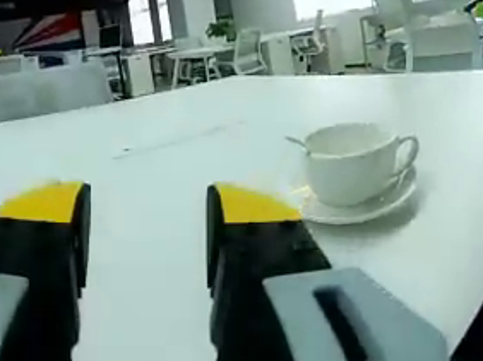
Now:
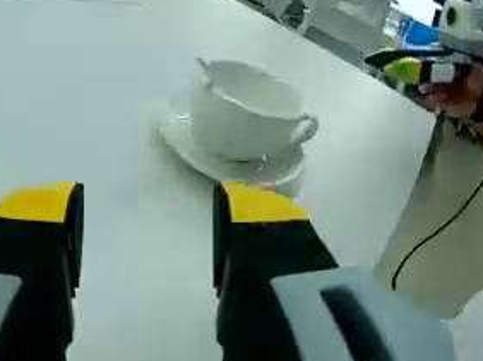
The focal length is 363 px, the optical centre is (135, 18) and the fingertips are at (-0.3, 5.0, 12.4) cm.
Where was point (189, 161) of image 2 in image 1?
[321, 220]
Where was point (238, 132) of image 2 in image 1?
[350, 179]
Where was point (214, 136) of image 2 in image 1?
[332, 192]
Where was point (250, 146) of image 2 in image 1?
[364, 185]
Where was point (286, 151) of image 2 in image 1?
[400, 175]
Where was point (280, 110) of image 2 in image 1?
[370, 144]
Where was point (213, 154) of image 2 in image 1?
[338, 207]
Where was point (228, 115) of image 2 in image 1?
[336, 169]
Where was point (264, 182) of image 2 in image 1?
[383, 207]
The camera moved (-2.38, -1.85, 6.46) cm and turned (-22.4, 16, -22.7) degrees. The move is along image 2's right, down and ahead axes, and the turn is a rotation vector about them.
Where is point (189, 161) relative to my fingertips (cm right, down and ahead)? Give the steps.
Same point in image 1: (321, 220)
Lens distortion: too large to triangulate
Depth ≈ 27.6 cm
Right of the camera ≈ 4.4 cm
Down from the camera ≈ 11.6 cm
From the fingertips = (right, down, depth) - fingertips = (4.4, 11.6, 27.6) - (-0.3, 5.0, 12.4) = (4.7, 6.6, 15.2) cm
Would the fingertips close on that exact spot? no
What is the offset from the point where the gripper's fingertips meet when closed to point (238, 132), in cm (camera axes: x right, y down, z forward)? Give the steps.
Same point in image 1: (350, 179)
Lens distortion: too large to triangulate
Depth ≈ 26.9 cm
Right of the camera ≈ 8.2 cm
Down from the camera ≈ 9.0 cm
From the fingertips = (right, down, depth) - fingertips = (8.2, 9.0, 26.9) - (-0.3, 5.0, 12.4) = (8.5, 4.0, 14.5) cm
Would the fingertips close on that exact spot? no
